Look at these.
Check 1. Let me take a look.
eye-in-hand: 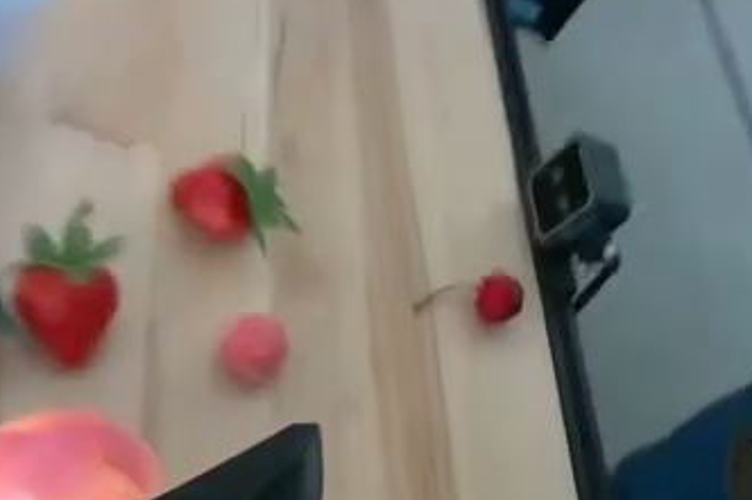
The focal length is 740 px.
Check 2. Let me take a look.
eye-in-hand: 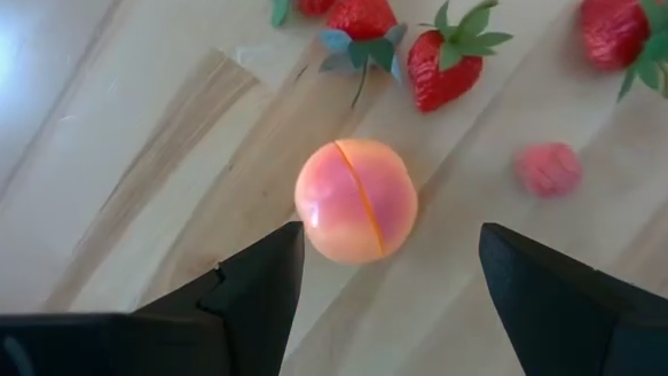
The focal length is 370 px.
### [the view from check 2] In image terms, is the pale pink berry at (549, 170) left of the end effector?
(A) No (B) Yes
(A) No

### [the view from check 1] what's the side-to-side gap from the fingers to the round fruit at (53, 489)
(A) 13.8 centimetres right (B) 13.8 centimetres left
(B) 13.8 centimetres left

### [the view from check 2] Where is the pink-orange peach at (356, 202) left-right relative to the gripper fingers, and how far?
1.1 centimetres left

